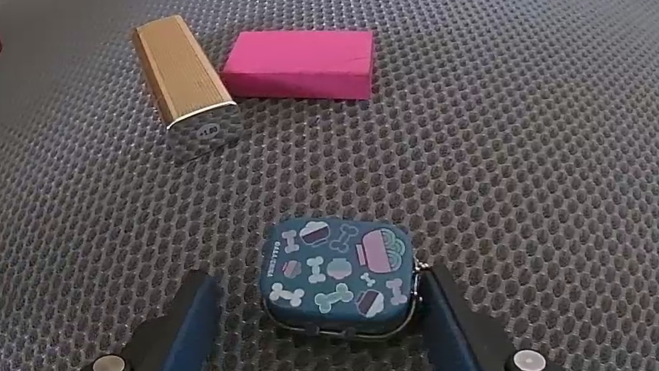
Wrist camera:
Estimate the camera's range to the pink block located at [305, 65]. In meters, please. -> ~0.177 m
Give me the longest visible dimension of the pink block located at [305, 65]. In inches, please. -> ~2.4 in
